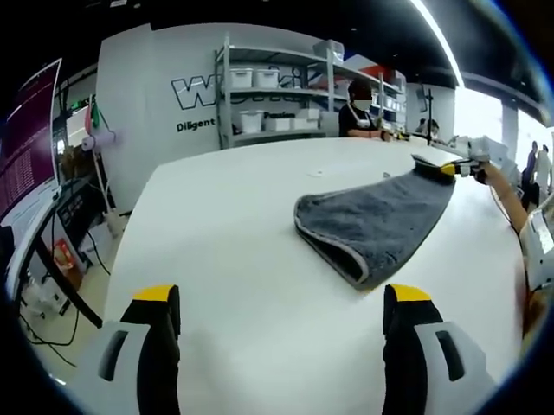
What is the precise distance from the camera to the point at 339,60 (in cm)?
208.3

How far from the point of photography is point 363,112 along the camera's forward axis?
1472 mm

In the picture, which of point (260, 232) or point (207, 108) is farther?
point (207, 108)

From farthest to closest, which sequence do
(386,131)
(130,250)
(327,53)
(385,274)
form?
(327,53) → (386,131) → (130,250) → (385,274)

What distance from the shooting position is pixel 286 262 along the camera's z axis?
205 millimetres

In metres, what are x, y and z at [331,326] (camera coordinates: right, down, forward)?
(0.044, 0.102, 0.130)

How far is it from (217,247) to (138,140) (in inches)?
94.44

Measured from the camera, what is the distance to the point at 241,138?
1933 millimetres

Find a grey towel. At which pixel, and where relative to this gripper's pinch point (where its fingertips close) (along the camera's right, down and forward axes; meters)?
(381, 220), offset (0.150, -0.031, 0.117)

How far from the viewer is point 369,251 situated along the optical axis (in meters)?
0.163

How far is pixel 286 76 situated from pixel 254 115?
43.99 inches

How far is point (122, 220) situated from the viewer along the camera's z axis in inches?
68.26

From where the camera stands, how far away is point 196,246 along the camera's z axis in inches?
9.07

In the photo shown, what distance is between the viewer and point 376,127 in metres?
1.431

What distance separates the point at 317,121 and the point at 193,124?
67.70 inches

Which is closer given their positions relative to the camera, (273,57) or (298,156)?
(298,156)

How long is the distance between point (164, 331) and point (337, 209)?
25.5 cm

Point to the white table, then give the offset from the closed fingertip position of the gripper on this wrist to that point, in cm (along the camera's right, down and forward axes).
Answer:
(224, 260), offset (-6.5, 1.3, 8.4)

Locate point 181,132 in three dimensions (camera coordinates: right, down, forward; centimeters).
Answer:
(-130.7, -98.9, 201.9)
